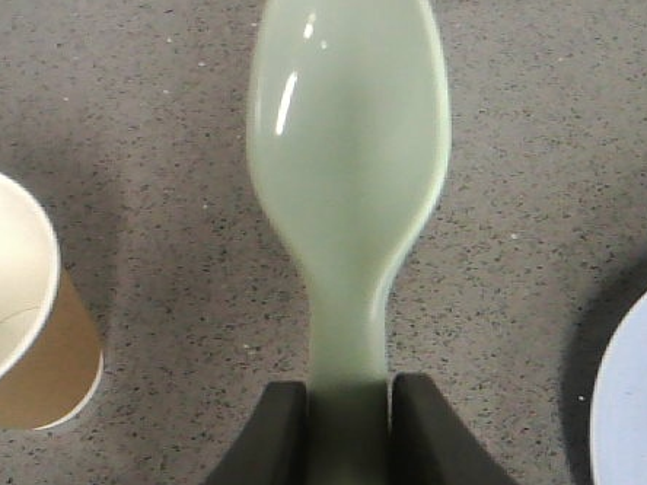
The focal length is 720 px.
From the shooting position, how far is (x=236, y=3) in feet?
1.462

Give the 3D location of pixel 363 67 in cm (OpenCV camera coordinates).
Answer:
(0.9, -4.1, 16.8)

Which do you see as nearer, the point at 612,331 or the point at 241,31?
the point at 612,331

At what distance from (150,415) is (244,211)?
0.115 m

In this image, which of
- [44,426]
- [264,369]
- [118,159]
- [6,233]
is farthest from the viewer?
[118,159]

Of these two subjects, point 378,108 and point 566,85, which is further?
point 566,85

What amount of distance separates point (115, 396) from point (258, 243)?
10.3 centimetres

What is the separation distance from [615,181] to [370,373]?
1.099 feet

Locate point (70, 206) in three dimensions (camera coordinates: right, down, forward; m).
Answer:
(-0.133, -0.019, 0.386)

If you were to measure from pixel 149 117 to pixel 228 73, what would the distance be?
2.08 inches

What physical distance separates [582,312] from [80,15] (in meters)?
0.334

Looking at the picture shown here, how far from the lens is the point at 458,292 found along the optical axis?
14.81 inches

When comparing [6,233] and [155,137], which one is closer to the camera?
[6,233]

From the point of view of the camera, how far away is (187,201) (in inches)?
15.35

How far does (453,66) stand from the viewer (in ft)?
1.430

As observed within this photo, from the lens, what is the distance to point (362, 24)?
16.9 centimetres

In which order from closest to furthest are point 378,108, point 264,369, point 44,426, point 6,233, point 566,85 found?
point 378,108 → point 6,233 → point 44,426 → point 264,369 → point 566,85

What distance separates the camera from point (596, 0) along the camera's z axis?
0.465 meters

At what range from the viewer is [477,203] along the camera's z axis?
39.9 centimetres

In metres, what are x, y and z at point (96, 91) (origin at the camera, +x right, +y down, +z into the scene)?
(-0.128, -0.086, 0.415)

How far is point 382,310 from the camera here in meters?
0.134

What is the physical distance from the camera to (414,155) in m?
0.158

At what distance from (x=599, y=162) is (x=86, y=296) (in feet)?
0.961
